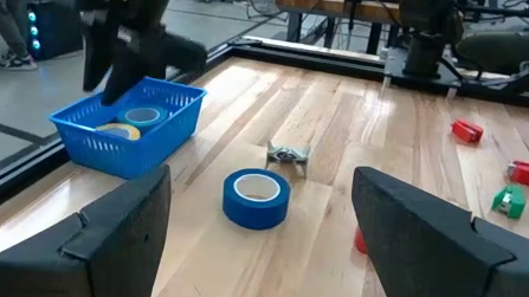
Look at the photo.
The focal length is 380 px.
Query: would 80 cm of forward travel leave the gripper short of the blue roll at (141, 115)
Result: No.
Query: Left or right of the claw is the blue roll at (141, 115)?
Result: left
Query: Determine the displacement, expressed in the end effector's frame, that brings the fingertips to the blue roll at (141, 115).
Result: Left 12.7 cm / down 10.1 cm / forward 37.6 cm.
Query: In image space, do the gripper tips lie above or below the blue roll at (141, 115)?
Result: Below.
